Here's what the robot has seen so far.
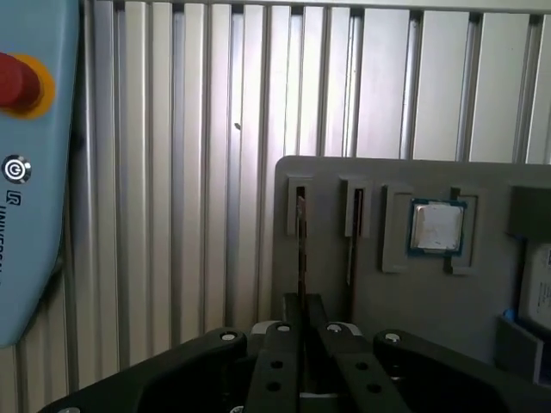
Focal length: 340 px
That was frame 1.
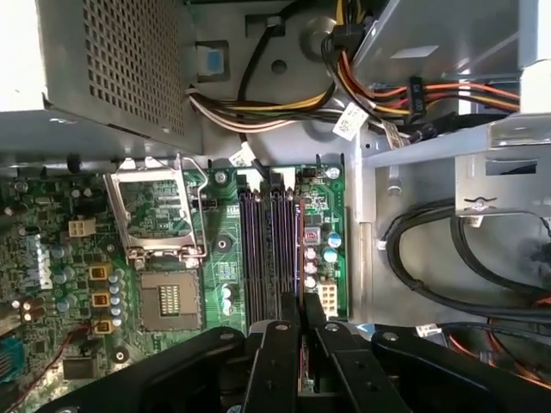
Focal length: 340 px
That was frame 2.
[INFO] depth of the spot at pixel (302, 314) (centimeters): 15
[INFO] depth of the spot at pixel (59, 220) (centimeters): 22
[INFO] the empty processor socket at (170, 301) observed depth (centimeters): 23
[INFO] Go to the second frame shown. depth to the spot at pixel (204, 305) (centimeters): 23
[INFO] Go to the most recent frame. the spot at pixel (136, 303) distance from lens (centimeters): 23
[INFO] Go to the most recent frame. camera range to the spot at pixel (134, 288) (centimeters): 23
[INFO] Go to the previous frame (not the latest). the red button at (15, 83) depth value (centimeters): 18
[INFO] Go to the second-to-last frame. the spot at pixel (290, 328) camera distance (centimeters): 12
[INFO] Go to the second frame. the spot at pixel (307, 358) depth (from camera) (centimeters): 13
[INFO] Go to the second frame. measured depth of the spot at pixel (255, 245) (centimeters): 22
